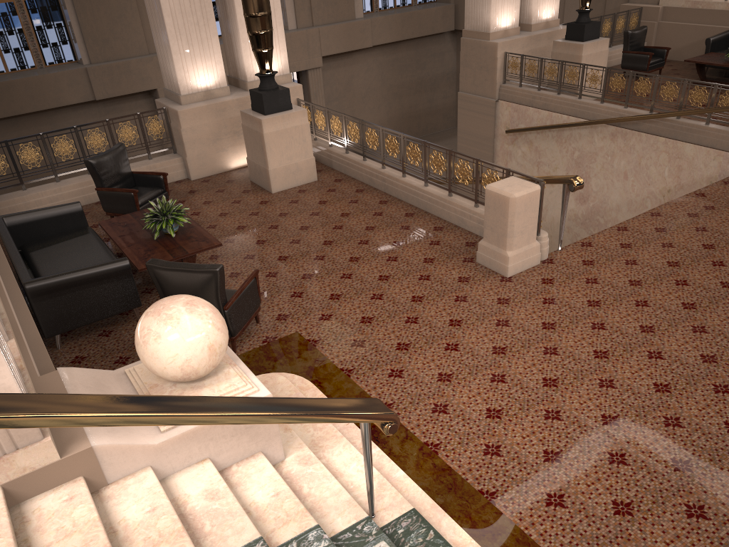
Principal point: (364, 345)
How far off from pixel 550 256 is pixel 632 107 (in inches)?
230

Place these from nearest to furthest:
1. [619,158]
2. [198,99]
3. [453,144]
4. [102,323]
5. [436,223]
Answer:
[102,323] < [436,223] < [198,99] < [619,158] < [453,144]

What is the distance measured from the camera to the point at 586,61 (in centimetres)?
1058

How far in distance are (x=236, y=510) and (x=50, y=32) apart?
14452 mm

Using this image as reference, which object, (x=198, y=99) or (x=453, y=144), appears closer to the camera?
(x=198, y=99)

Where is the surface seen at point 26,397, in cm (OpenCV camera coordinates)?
(-118, 18, 219)

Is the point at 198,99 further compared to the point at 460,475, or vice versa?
the point at 198,99

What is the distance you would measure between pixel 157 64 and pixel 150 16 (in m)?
6.22

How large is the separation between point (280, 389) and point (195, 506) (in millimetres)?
1537

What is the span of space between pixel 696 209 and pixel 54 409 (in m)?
7.04

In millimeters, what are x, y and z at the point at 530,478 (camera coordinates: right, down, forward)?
(1036, 831, 3927)

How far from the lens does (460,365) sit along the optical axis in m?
4.94

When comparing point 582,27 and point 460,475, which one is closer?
point 460,475

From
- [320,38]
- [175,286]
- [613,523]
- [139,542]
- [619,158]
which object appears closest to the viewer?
[139,542]

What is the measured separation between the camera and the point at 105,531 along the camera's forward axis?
276 centimetres

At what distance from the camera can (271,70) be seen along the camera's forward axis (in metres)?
7.94

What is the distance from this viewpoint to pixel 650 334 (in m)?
5.11

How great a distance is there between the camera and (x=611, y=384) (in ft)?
15.2

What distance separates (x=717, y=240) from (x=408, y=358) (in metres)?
3.68

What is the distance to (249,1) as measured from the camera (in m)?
7.39

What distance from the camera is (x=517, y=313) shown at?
550 centimetres

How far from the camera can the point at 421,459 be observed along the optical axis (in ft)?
13.5

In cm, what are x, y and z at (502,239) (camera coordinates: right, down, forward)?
(131, -100, 594)
